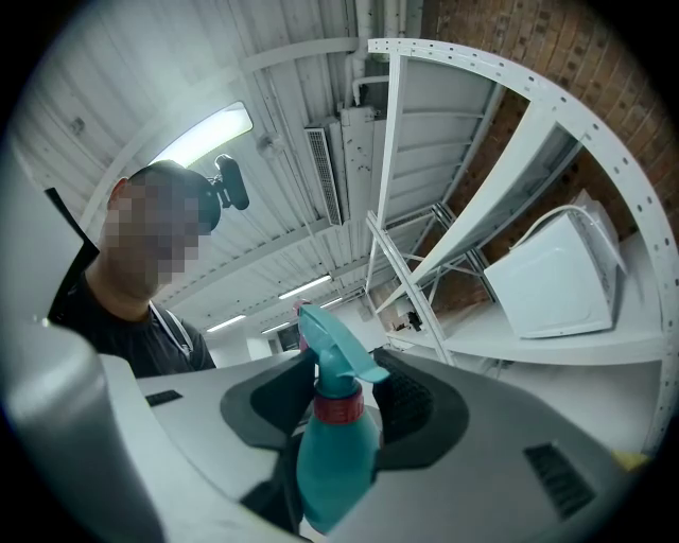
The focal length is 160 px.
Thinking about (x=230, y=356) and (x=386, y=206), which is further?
(x=230, y=356)

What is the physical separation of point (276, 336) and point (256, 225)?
4.927 m

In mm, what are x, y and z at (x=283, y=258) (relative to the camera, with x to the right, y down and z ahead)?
(-1116, -279, 2896)

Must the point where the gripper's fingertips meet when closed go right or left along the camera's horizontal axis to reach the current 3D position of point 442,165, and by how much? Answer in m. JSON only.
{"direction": "right", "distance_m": 0.598}

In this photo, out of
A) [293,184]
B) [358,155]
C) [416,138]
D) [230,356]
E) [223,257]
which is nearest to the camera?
[416,138]

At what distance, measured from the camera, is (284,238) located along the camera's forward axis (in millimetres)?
2297

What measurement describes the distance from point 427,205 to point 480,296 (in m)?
0.912

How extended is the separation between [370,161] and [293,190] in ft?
3.059

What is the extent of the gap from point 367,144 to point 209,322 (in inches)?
217.53

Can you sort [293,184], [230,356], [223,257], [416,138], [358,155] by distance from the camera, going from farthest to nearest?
[230,356], [223,257], [293,184], [358,155], [416,138]

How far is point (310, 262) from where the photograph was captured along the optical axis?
11.382ft

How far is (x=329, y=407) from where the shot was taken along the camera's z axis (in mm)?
80

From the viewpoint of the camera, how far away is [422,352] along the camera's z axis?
200.2cm

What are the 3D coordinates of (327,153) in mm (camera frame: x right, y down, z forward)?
(-133, -1007, 1157)

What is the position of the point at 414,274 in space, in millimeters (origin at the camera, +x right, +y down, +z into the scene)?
(398, 6, 853)

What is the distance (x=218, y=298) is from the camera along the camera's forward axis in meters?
3.072

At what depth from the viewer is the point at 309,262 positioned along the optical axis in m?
3.445

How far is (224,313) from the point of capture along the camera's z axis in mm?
3846

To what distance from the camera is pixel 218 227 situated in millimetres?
1652

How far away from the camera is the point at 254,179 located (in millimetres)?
1381

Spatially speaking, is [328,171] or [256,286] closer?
[328,171]

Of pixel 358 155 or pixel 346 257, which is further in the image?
pixel 346 257

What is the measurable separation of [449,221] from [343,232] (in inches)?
80.84

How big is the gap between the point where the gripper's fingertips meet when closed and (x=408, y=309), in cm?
194.0

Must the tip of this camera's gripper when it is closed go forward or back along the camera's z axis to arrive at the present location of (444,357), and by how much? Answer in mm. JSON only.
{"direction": "forward", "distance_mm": 710}

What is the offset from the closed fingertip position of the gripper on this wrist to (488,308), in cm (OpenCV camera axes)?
(100.5, 18.8, 75.7)

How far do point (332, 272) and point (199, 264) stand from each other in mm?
3107
